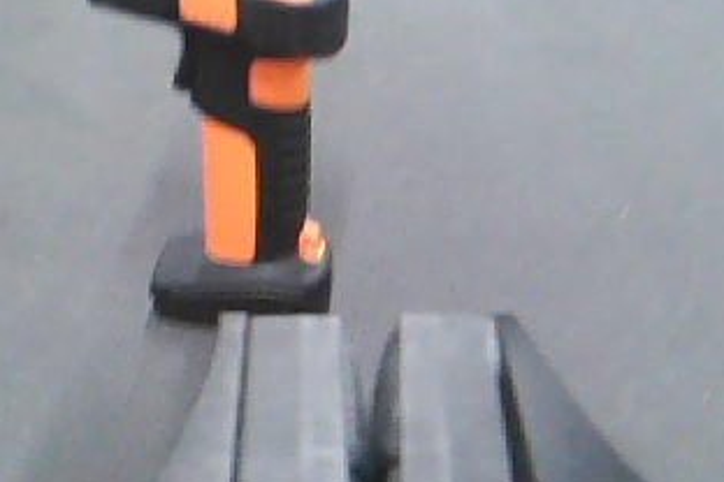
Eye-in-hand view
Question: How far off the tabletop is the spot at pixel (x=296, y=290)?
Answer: Its height is 0.8in.

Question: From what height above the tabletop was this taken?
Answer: The camera is at 12.6in.

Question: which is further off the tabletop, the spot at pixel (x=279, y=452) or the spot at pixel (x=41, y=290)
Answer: It's the spot at pixel (x=279, y=452).

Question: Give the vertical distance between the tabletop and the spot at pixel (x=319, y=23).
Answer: Its height is 5.5in.

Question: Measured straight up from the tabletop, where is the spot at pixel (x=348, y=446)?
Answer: It's 9.9in up.

